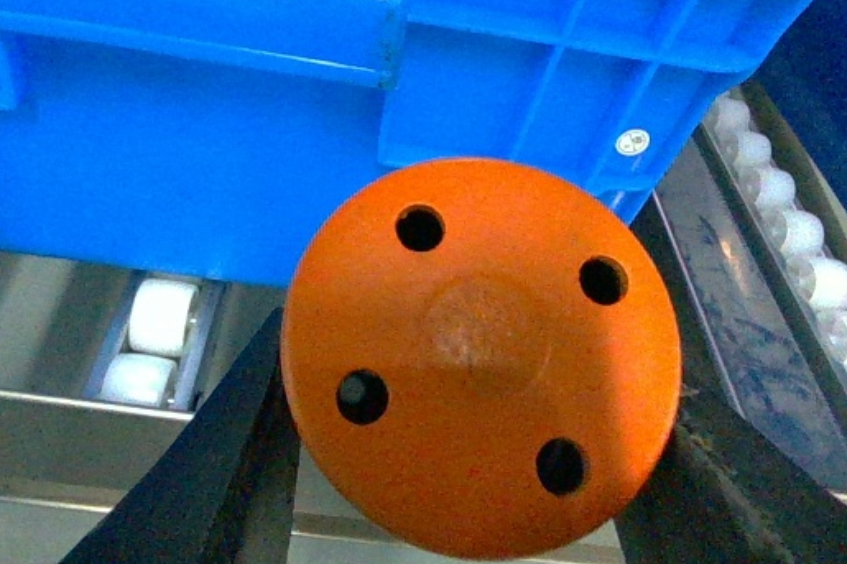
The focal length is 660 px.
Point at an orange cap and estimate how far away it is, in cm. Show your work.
Pixel: (482, 357)
Edges: (280, 359), (681, 359)
Size in pixels = 681 - 280 = 401 px
Real size ≈ 4.4 cm
Distance = focal length · real size / size in pixels = 660 · 4.4 / 401 = 7.2 cm
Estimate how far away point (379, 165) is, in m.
0.191
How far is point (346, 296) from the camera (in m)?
0.072
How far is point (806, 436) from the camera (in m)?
0.242
